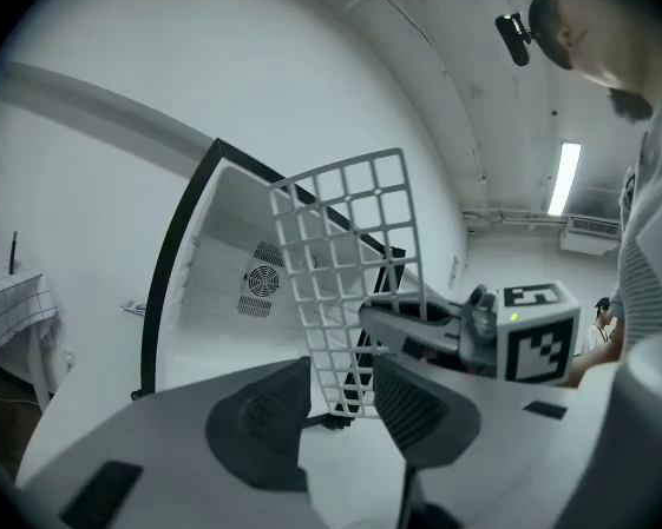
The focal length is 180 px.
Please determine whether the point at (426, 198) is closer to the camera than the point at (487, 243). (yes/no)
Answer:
yes
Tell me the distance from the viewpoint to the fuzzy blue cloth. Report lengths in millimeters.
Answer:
The camera can't see the fuzzy blue cloth from here.
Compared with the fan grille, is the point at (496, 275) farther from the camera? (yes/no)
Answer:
yes
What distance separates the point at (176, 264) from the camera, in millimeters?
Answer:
It's 187 mm away.
